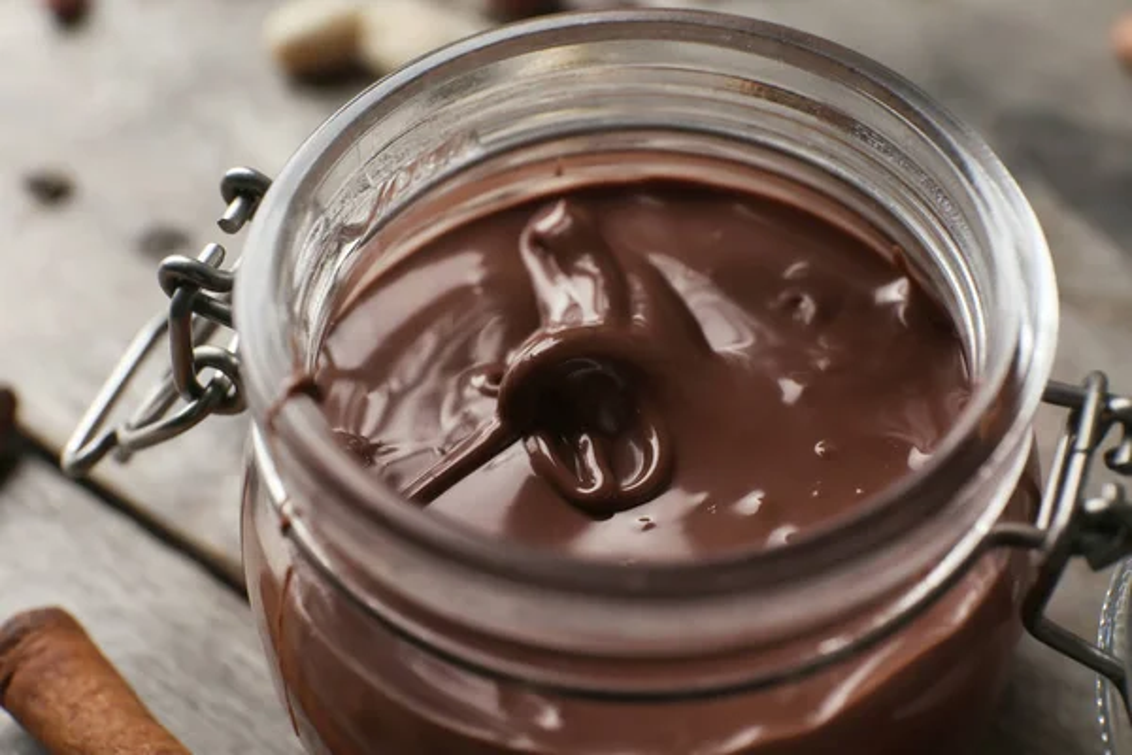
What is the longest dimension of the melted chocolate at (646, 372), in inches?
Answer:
2.8in.
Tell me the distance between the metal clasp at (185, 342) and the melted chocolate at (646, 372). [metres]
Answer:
0.050m.
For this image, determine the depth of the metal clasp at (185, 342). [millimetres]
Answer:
246mm.
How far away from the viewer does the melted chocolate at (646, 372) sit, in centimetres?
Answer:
24.4cm.
